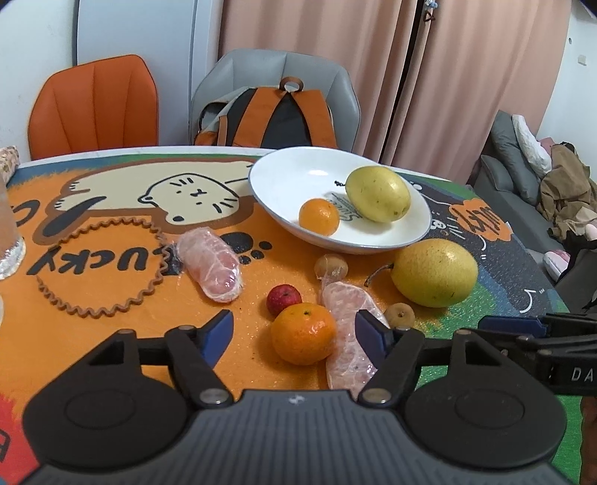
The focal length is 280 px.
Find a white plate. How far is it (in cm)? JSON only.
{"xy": [289, 177], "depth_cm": 34.1}
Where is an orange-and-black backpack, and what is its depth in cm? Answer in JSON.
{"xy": [276, 118], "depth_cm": 64.5}
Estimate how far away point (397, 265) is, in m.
0.230
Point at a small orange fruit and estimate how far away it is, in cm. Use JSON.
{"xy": [318, 214], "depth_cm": 25.7}
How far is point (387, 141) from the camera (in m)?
1.554
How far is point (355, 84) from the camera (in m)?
1.319
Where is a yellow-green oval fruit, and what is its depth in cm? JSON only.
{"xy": [380, 196], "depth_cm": 27.4}
